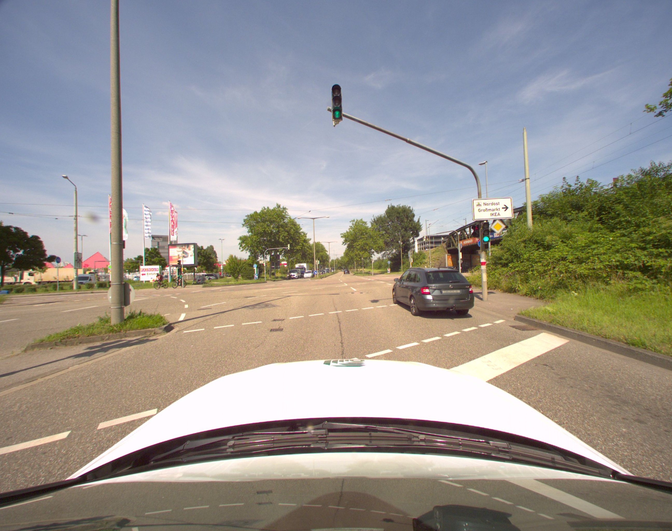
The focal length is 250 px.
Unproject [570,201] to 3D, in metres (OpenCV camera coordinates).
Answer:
(14.81, -3.97, 16.20)

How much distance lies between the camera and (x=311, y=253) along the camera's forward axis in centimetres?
7722

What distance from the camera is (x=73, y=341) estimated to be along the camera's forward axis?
17.5ft

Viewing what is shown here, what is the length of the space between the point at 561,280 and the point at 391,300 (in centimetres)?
637

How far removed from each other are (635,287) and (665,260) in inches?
38.2

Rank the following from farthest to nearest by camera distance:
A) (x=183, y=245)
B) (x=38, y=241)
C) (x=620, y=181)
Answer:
1. (x=38, y=241)
2. (x=183, y=245)
3. (x=620, y=181)

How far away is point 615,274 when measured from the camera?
25.6ft

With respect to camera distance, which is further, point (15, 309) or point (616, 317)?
point (15, 309)

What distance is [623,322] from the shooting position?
17.4 feet

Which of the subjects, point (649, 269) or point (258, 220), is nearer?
point (649, 269)

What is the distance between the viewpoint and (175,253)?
1251 inches

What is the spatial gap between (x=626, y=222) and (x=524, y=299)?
7.66 metres

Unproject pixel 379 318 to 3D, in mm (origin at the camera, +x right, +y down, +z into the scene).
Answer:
(1136, 1564, 7398)

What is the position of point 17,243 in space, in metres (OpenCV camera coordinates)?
(-42.13, -2.68, 32.77)

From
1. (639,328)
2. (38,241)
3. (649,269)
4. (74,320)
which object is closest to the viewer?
(639,328)

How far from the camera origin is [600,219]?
16.2 meters

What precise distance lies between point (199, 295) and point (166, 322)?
10820mm

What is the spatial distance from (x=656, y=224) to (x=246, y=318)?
44.4ft

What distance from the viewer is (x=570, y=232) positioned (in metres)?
12.7

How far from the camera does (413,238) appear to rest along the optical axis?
6804cm

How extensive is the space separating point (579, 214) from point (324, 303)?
14.9 metres

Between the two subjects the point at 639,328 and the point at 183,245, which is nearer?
the point at 639,328

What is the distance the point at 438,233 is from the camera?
123 feet
